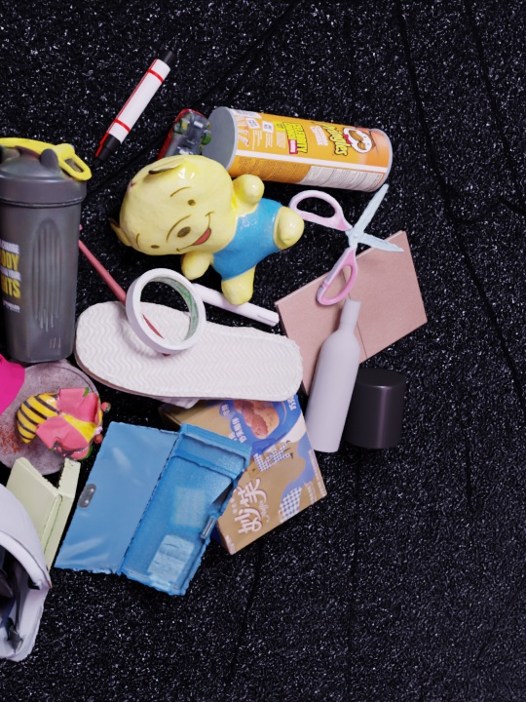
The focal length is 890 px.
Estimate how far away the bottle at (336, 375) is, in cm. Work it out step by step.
Opposite edges: (352, 299), (317, 451)
Actual size across the view: about 20.1 cm
Size in pixels = sqrt((352 - 317)^2 + (451 - 299)^2) = 156 px
Depth = focal length * actual size / size in pixels = 890 * 20.1 / 156 = 114.7 cm
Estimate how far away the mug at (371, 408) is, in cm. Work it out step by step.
Opposite edges: (385, 369), (369, 448)
Actual size across the view: about 10.9 cm
Size in pixels = sqrt((385 - 369)^2 + (448 - 369)^2) = 81 px
Depth = focal length * actual size / size in pixels = 890 * 10.9 / 81 = 119.8 cm
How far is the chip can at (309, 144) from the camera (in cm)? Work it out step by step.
Opposite edges: (210, 138), (391, 165)
Actual size across the view: about 21.1 cm
Size in pixels = sqrt((391 - 210)^2 + (165 - 138)^2) = 183 px
Depth = focal length * actual size / size in pixels = 890 * 21.1 / 183 = 102.6 cm
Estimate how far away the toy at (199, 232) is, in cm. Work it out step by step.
Opposite edges: (140, 169), (286, 249)
Actual size across the view: about 18.3 cm
Size in pixels = sqrt((286 - 140)^2 + (249 - 169)^2) = 166 px
Depth = focal length * actual size / size in pixels = 890 * 18.3 / 166 = 98.1 cm
